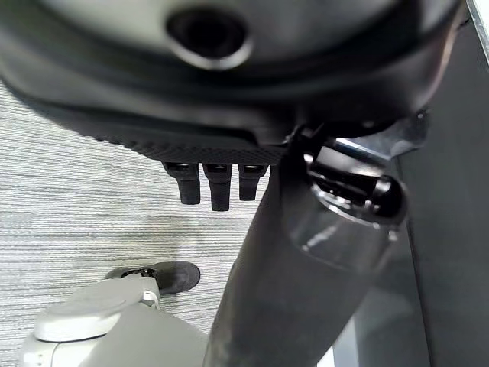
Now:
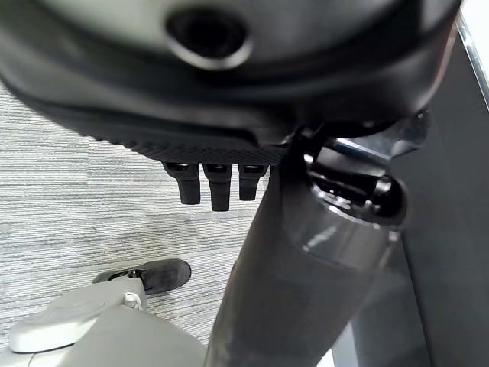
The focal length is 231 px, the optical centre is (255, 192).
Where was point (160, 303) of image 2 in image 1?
[166, 305]
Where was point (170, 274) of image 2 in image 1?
[179, 277]
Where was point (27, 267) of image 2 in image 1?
[44, 257]
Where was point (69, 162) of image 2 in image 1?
[95, 159]
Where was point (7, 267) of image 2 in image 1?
[25, 255]
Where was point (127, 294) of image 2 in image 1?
[145, 293]
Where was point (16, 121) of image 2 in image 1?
hidden
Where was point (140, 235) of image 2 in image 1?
[155, 235]
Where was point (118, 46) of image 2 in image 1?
on the gripper
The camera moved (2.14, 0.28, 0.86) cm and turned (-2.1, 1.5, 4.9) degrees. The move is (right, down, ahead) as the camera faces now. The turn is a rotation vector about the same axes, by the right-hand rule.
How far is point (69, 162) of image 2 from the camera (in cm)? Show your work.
Match in image 1: (95, 159)
Lens distortion: small
Corrected for the turn = (95, 159) rotated by (2.1, -1.5, -4.9) degrees = (82, 164)
Disparity in x = 82 - 69 = 13 px
Pixels from centre = 82 - 255 = -173 px
Depth = (focal length × move right - pixels from centre × move ahead) / disparity = (231 × 2.14 - (-173) × 0.86) / 13 = (494.34 - (-148.78)) / 13 = 643.12 / 13 = 49.5 cm
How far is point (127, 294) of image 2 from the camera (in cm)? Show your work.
Match in image 1: (145, 293)
Lens distortion: small
Corrected for the turn = (145, 293) rotated by (2.1, -1.5, -4.9) degrees = (148, 293)
Disparity in x = 148 - 127 = 21 px
Pixels from centre = 148 - 255 = -107 px
Depth = (focal length × move right - pixels from centre × move ahead) / disparity = (231 × 2.14 - (-107) × 0.86) / 21 = (494.34 - (-92.02)) / 21 = 586.36 / 21 = 27.9 cm
